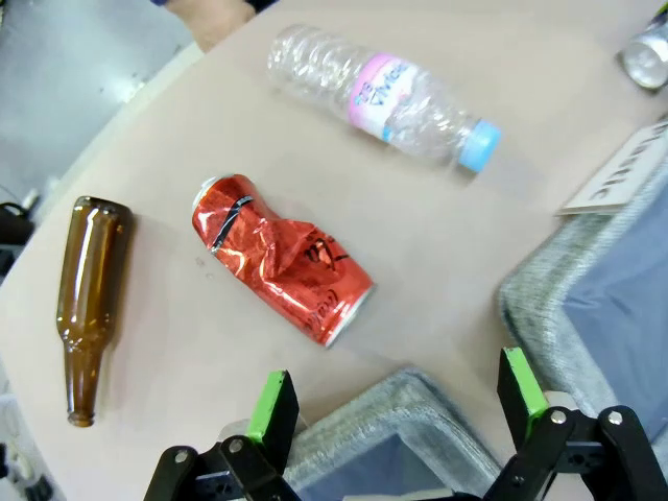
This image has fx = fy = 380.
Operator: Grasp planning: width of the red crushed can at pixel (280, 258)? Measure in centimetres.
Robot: 5 centimetres
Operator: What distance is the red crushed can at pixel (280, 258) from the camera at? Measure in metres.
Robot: I'd say 0.22 metres.
